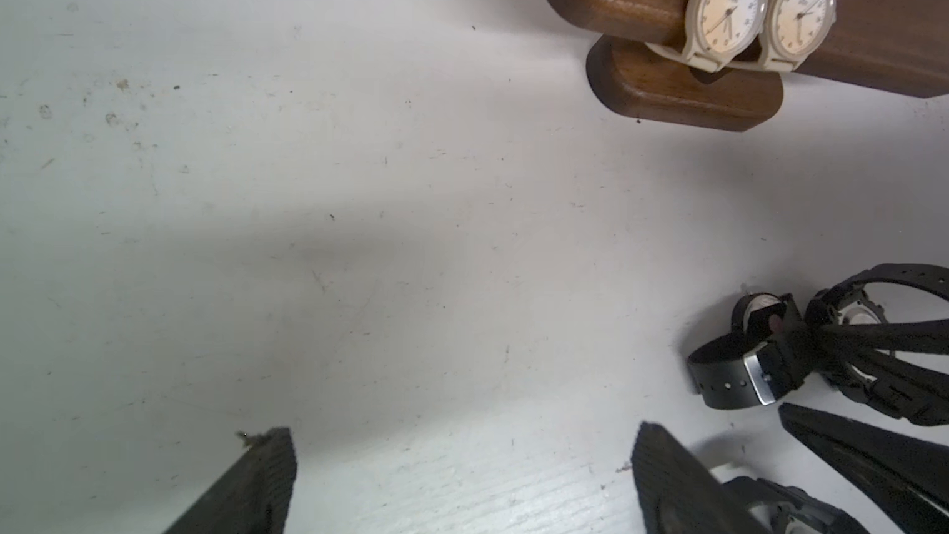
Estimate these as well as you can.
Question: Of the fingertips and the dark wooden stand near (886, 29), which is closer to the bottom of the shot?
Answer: the fingertips

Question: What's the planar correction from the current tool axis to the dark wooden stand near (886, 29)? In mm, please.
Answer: right by 196 millimetres, then up by 70 millimetres

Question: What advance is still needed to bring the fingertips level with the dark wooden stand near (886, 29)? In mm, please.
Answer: 147 millimetres

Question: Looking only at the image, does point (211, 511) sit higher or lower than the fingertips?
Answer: lower

